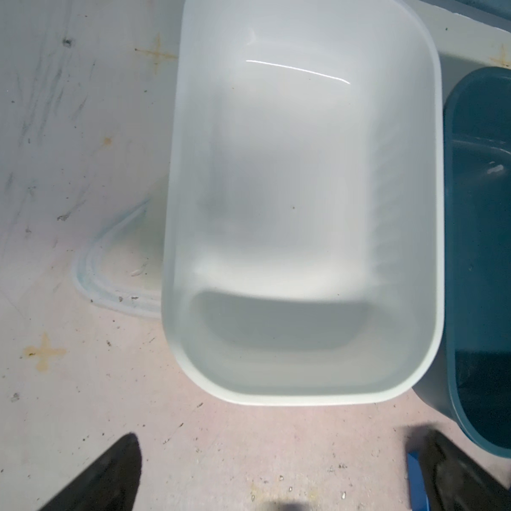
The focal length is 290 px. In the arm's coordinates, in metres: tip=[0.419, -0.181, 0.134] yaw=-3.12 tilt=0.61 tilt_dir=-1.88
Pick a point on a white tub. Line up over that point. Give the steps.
White tub: pixel (302, 272)
Spot straight below the gripper: (239, 370)
Error right in the image ≈ 0.049 m
Error up in the image ≈ 0.069 m
Image right, in the arm's axes = (cos(yaw), sin(yaw)) = (cos(-3.12), sin(-3.12)) = (-1.000, -0.022)
Image up, in the arm's axes = (-sin(yaw), cos(yaw)) = (0.022, -1.000)
Move = error right * image right + error up * image up = 0.049 * (-1.000, -0.022) + 0.069 * (0.022, -1.000) = (-0.047, -0.070) m
Target = tip + move = (0.419, -0.181) + (-0.047, -0.070) = (0.372, -0.251) m
Distance to move = sqrt((-0.047)^2 + (-0.070)^2) = 0.084 m
Lined up before moving (within 0.02 m)? 0.084 >= 0.02, so no
